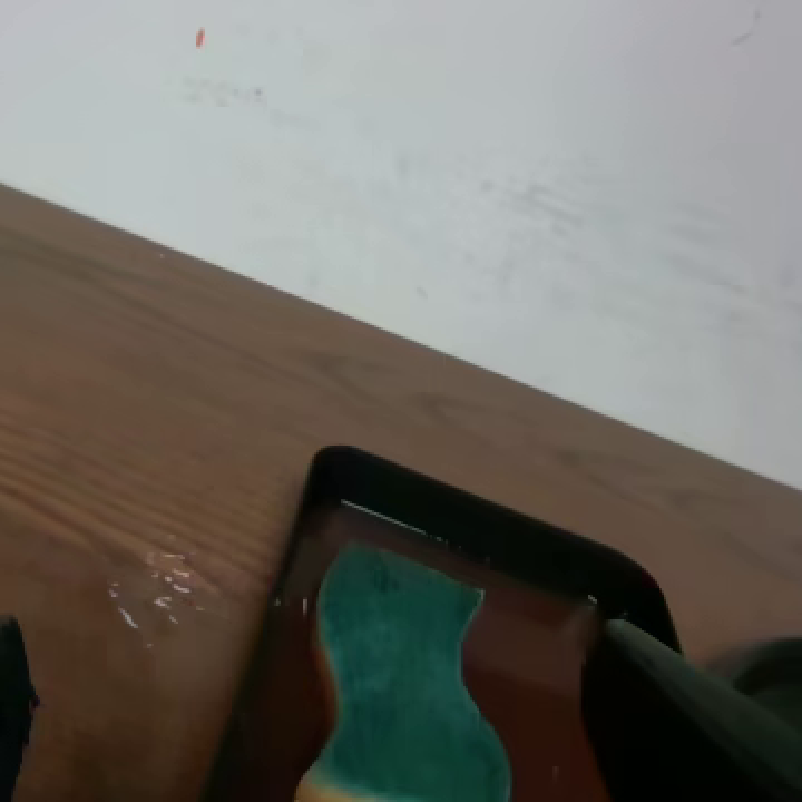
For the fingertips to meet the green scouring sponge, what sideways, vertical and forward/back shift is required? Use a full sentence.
Along the gripper's own axes, the green scouring sponge is offset from the fingertips by 3.8cm right, 15.0cm down and 10.4cm forward.
